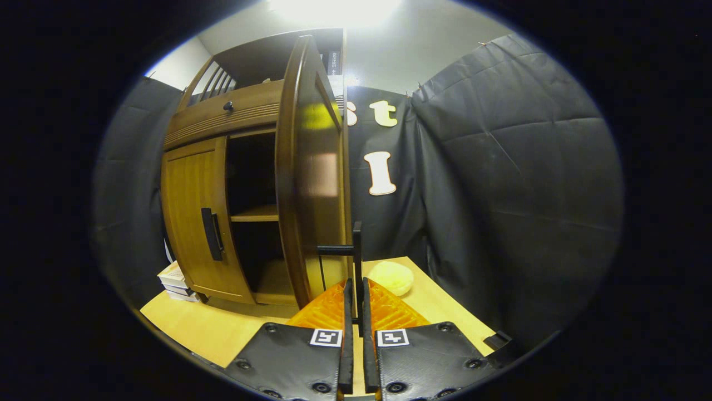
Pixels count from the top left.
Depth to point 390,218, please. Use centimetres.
111.6cm
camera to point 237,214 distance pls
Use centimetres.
35.8cm
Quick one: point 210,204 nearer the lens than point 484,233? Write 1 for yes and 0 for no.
1
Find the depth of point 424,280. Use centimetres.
61.8cm
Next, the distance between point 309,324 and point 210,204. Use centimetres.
41.7cm
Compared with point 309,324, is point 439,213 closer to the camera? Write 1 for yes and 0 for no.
0
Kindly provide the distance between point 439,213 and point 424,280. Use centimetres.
44.5cm
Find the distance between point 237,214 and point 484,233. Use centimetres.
92.2cm
